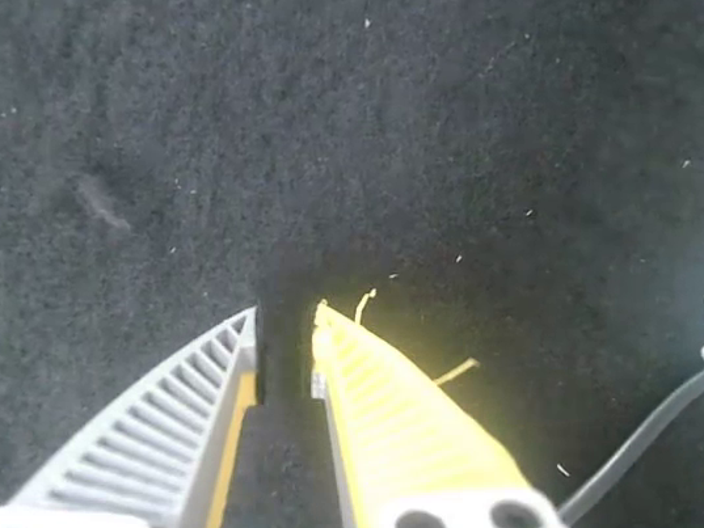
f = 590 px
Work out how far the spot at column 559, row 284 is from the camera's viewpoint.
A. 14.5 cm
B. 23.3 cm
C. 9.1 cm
A.
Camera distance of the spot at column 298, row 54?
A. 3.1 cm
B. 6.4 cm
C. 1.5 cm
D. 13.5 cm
D.
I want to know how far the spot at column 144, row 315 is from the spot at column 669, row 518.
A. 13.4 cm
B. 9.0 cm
A.
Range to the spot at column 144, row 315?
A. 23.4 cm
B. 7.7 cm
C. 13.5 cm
C.
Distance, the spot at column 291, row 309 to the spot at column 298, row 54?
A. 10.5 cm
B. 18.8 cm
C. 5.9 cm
C.
